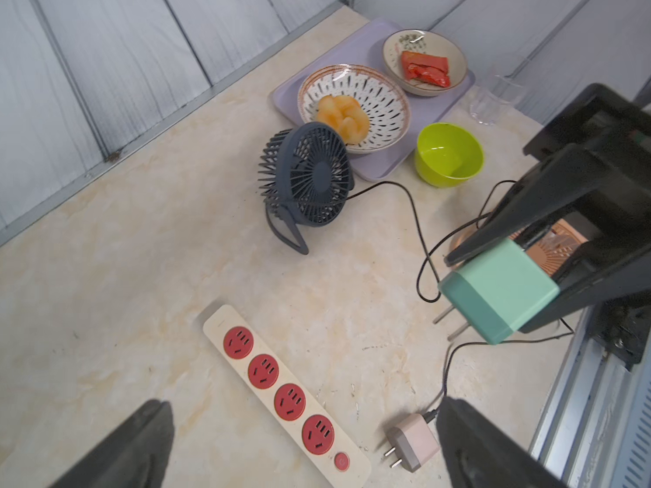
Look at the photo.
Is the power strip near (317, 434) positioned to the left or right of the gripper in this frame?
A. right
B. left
A
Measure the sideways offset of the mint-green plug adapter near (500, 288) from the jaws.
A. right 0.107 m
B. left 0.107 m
A
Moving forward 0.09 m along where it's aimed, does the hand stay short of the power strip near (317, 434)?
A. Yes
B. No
A
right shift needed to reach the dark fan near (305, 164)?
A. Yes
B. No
A
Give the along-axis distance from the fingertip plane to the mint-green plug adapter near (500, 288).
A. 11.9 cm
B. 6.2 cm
B
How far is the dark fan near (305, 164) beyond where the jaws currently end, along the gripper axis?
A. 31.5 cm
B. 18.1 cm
A
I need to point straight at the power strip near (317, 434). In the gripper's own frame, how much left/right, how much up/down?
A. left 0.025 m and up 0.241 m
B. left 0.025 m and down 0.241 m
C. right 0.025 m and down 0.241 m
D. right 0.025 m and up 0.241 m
C
